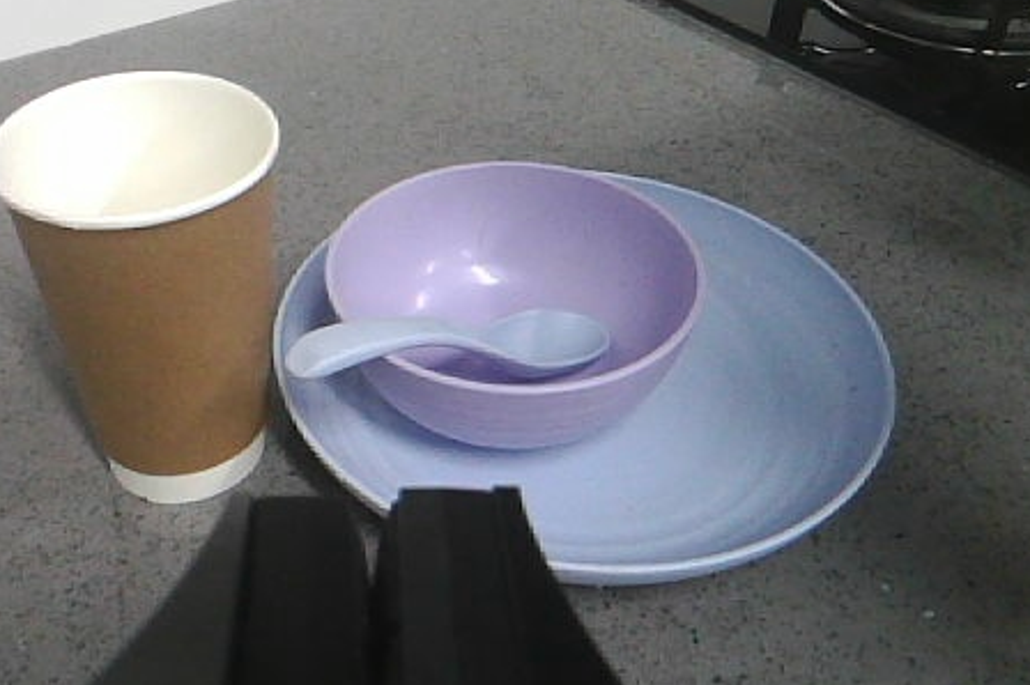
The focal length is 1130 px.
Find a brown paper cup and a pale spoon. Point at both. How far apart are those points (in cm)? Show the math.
Brown paper cup: pixel (148, 288), depth ≈ 33.5 cm
Pale spoon: pixel (447, 334), depth ≈ 38.9 cm
Gap across the image ≈ 9.3 cm
Depth gap = 38.9 - 33.5 = 5.4 cm
Total distance = √(gap across the image² + depth gap²) = √(9.3² + 5.4²) = 10.8 cm
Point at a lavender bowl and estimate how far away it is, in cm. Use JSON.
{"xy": [513, 299], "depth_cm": 47.2}
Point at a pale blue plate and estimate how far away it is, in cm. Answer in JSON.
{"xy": [764, 435], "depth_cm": 41.6}
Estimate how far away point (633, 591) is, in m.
0.377
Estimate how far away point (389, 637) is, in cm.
9.2
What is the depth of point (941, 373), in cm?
45.9
